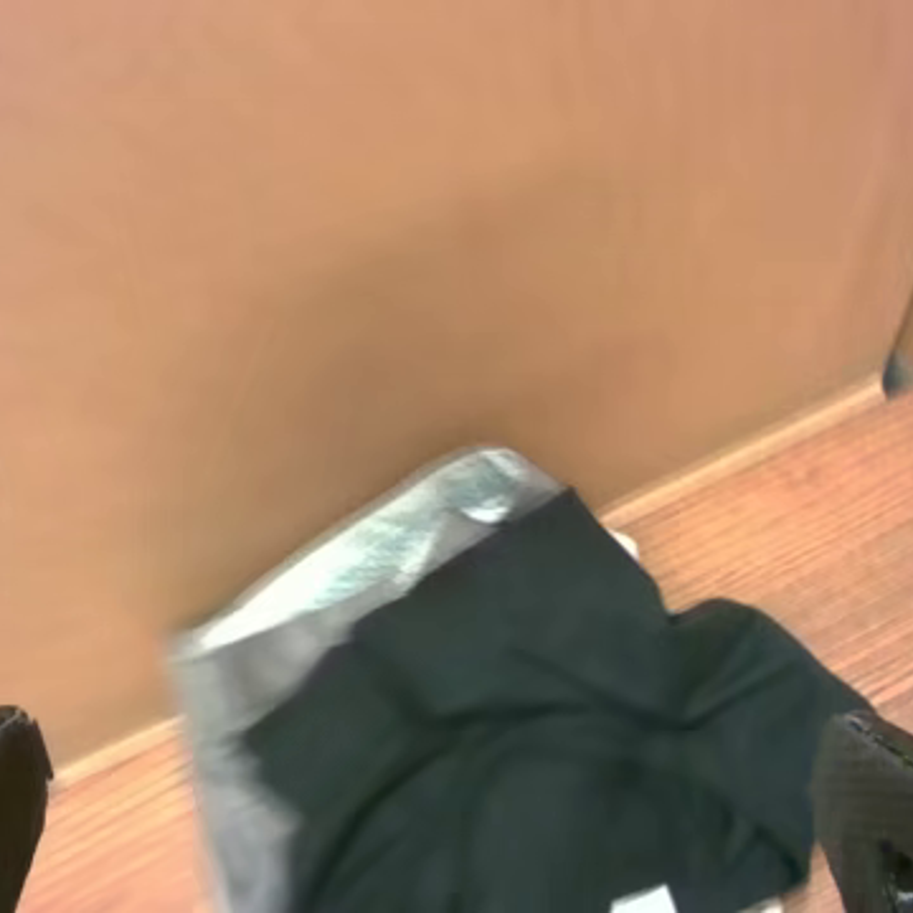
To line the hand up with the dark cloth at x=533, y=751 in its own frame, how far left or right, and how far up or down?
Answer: Move 0.048 meters to the right and 0.219 meters down.
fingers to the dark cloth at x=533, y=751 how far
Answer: 0.316 meters away.
